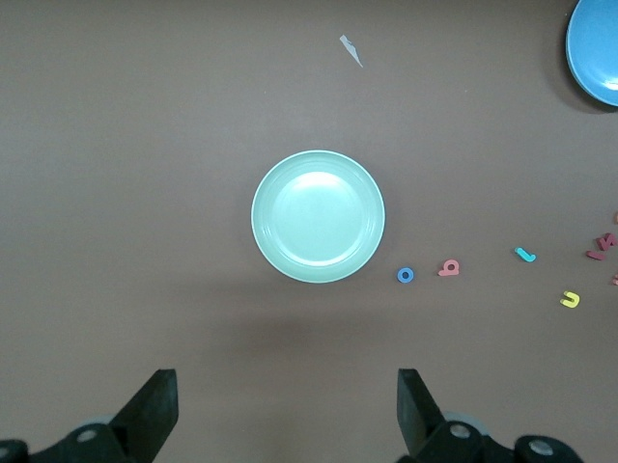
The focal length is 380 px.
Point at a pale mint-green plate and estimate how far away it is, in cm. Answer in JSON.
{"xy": [319, 204], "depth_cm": 57.2}
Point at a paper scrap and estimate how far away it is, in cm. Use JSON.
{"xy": [346, 42], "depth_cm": 55.1}
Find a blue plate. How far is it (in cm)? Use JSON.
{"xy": [593, 26], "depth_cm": 54.8}
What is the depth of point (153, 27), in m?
0.542
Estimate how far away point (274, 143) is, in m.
0.565
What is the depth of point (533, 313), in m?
0.604
